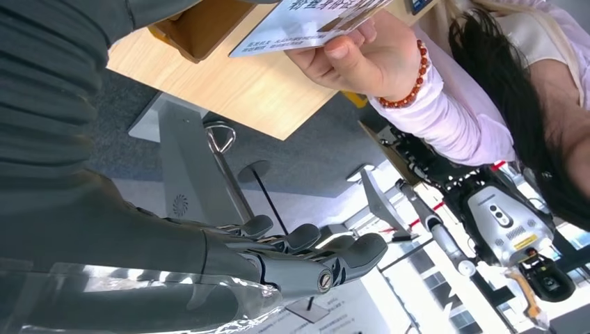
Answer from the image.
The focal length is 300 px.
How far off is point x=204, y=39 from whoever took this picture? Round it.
Point x=204, y=39 appears at a camera distance of 11 inches.
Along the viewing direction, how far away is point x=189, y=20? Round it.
Looking through the camera, point x=189, y=20 is about 11 inches away.
